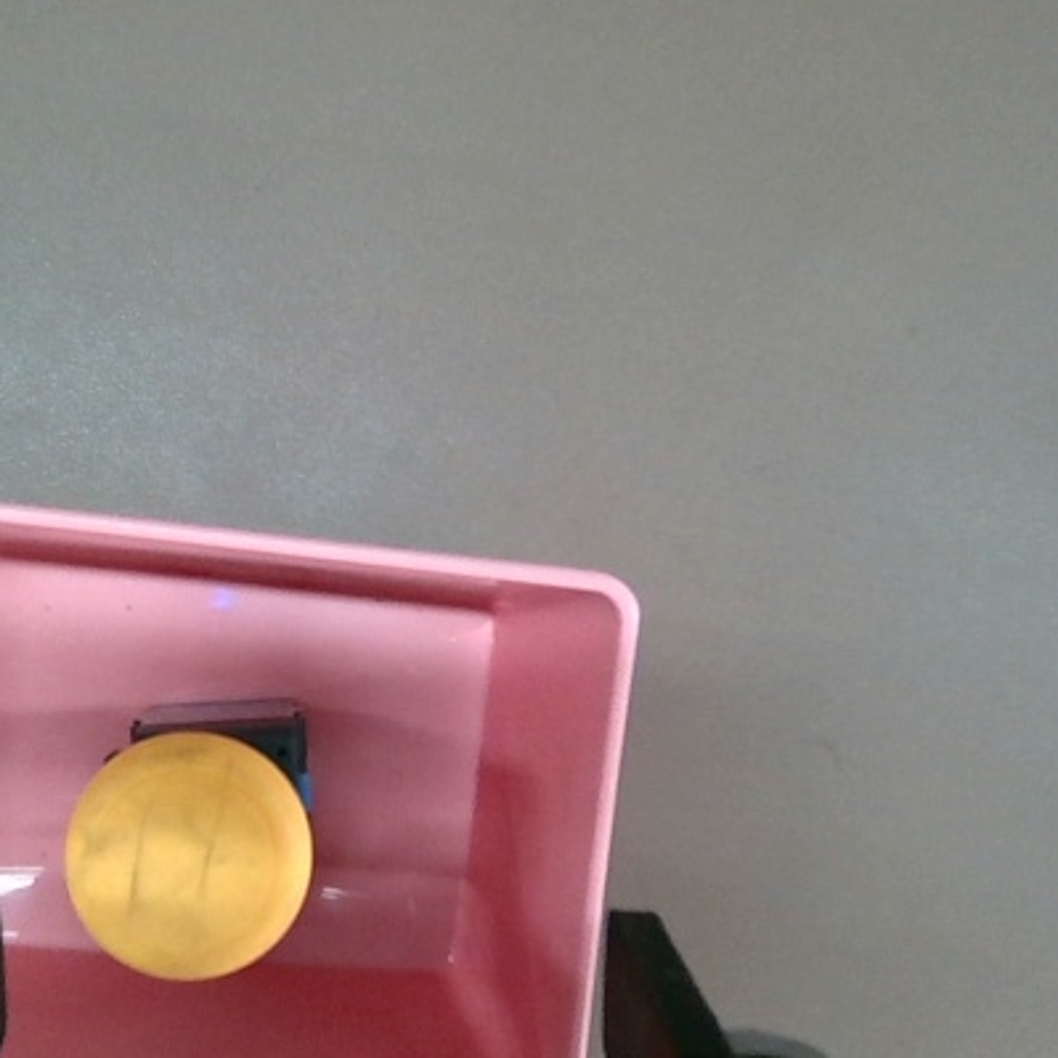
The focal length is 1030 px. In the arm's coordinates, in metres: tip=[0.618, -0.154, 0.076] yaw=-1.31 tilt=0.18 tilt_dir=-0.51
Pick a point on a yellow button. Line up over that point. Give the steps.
Yellow button: pixel (189, 831)
Spot straight below the gripper: (289, 821)
Error right in the image ≈ -0.019 m
Error up in the image ≈ 0.018 m
Image right, in the arm's axes = (cos(yaw), sin(yaw)) = (cos(-1.31), sin(-1.31)) = (0.258, -0.966)
Image up, in the arm's axes = (-sin(yaw), cos(yaw)) = (0.966, 0.258)
Move = error right × image right + error up × image up = -0.019 × (0.258, -0.966) + 0.018 × (0.966, 0.258) = (0.012, 0.023) m
Goal = tip + move = (0.618, -0.154) + (0.012, 0.023) = (0.630, -0.131) m
Distance to move = √(0.012² + 0.023²) = 0.026 m
Lined up before the move (within 0.02 m)? 0.026 ≥ 0.02, so no
